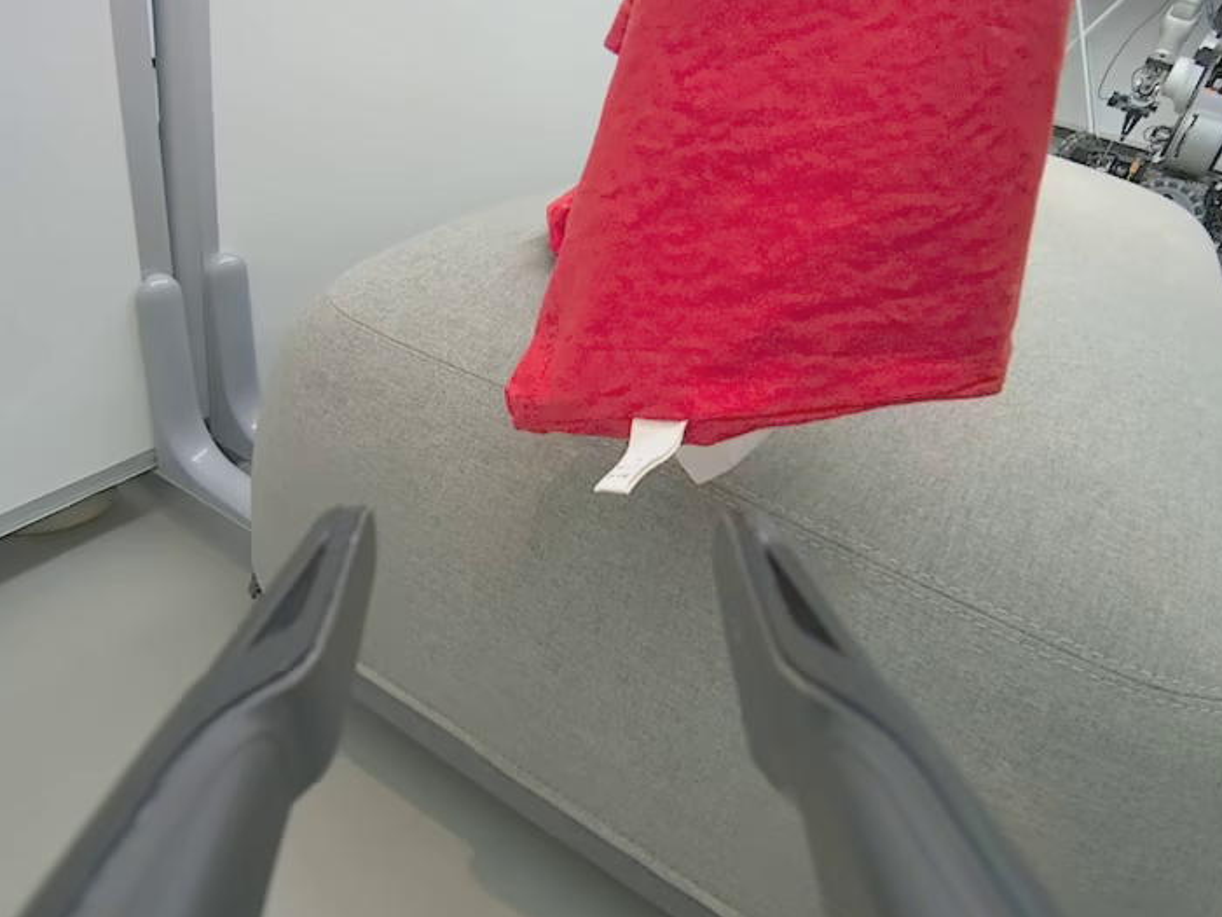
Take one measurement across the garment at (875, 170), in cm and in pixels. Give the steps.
Actual size ≈ 12.9 cm
Endpoints: (601, 122), (1034, 199)
Size in pixels = √((1034 - 601)² + (199 - 122)²) = 440 px
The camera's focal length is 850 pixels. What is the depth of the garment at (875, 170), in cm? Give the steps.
Depth = focal length × actual size / size in pixels = 850 × 12.9 / 440 = 24.9 cm
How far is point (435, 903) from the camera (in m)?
0.56
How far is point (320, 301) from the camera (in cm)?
51.1
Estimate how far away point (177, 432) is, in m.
0.77
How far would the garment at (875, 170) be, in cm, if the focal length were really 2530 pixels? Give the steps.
Depth = focal length × actual size / size in pixels = 2530 × 12.9 / 440 = 74.2 cm
